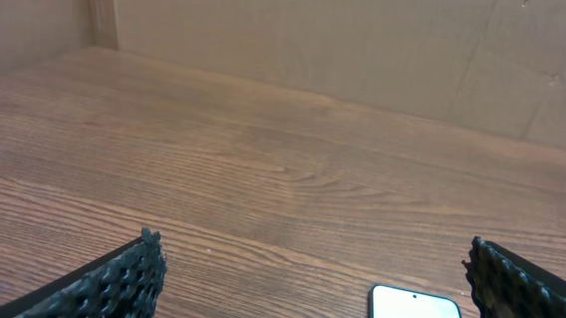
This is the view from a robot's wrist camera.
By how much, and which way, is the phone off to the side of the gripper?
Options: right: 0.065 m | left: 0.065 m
right: 0.065 m
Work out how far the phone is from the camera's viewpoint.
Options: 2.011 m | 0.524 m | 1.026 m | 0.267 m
0.267 m
